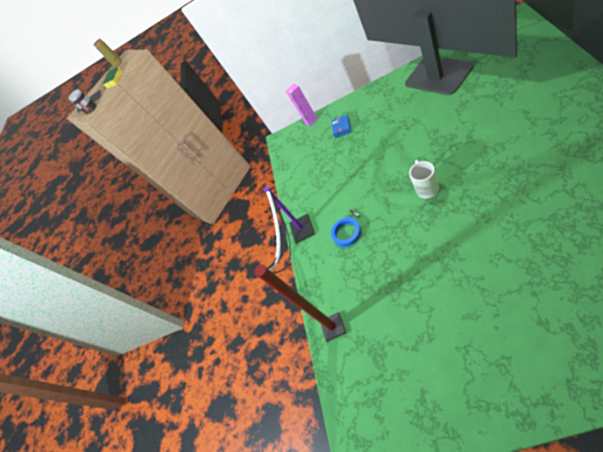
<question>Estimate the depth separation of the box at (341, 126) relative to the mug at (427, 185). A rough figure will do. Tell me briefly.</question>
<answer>1 ft behind.</answer>
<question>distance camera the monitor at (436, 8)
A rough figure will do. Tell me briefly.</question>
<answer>The depth is 4 ft.</answer>
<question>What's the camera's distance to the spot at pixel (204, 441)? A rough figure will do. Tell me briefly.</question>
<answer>6 ft, roughly.</answer>
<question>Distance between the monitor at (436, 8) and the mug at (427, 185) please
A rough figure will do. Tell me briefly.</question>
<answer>It's about 2 ft.</answer>
